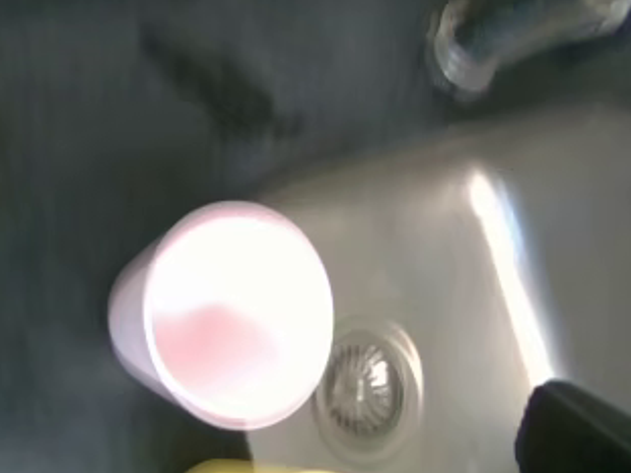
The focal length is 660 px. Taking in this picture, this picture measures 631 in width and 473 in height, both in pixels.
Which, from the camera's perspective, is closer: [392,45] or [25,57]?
[25,57]

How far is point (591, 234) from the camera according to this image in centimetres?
51.5

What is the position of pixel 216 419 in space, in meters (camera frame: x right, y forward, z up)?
(-0.036, 0.235, -0.065)

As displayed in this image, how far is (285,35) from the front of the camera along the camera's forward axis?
0.39 m

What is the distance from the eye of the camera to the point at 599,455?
81mm

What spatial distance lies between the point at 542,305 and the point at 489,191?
0.266ft

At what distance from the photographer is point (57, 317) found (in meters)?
0.28

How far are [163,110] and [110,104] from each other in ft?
0.10

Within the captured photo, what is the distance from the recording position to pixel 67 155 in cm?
29.8

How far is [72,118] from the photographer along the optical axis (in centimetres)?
30.2

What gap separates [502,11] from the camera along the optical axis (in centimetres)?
39.9

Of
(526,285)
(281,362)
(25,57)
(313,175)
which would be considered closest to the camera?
(281,362)

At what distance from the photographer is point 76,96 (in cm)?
30.5

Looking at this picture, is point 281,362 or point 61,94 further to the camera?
point 61,94

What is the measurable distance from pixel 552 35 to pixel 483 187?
0.11 metres

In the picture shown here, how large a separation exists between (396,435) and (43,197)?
0.23m

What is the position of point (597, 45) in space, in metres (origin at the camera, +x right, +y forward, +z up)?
(0.215, 0.565, 0.151)

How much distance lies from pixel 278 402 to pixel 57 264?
121mm

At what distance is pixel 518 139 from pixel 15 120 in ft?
1.13

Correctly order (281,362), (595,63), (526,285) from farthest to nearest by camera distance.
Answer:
(595,63), (526,285), (281,362)

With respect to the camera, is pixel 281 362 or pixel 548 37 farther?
pixel 548 37

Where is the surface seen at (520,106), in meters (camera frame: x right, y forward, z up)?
(0.140, 0.498, 0.092)

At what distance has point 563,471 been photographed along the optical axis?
8.8cm
